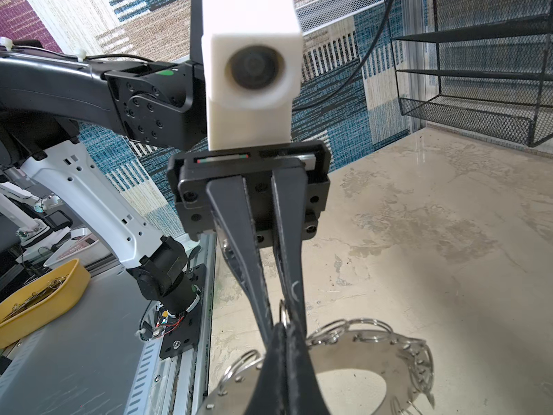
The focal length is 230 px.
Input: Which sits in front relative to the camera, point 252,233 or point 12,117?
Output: Point 252,233.
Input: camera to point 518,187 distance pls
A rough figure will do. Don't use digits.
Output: Three hundred ninety-seven millimetres.
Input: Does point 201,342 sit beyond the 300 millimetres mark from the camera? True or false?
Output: True.
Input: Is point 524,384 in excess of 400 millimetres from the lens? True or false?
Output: False.
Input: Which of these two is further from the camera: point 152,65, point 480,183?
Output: Point 480,183.
